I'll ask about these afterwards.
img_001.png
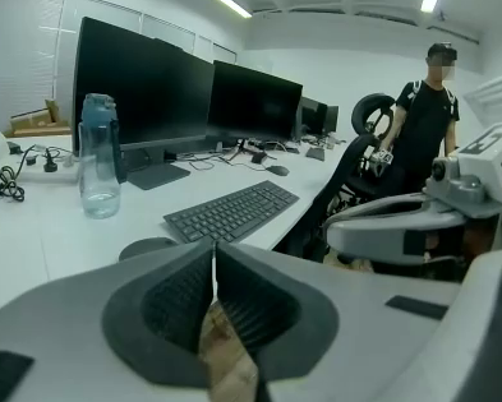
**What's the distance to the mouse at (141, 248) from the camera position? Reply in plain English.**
Approximately 28.9 centimetres.

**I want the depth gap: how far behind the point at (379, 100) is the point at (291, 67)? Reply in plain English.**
Around 290.3 centimetres deeper.

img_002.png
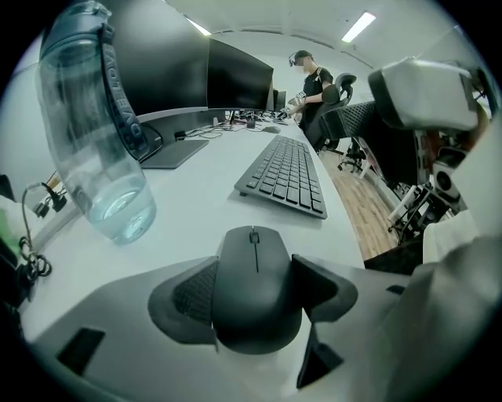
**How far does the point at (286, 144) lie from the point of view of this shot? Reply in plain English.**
I'd estimate 35.9 centimetres.

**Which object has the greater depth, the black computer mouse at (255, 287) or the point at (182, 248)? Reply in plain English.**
The point at (182, 248), by depth.

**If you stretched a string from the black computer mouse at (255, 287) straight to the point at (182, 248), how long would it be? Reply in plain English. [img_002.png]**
Just about 8.5 centimetres.

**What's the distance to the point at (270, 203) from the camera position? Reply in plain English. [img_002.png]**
It's 17.3 centimetres away.

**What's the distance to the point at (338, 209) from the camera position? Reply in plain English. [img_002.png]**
Around 17.7 centimetres.

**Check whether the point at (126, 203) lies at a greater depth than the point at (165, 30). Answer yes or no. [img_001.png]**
No

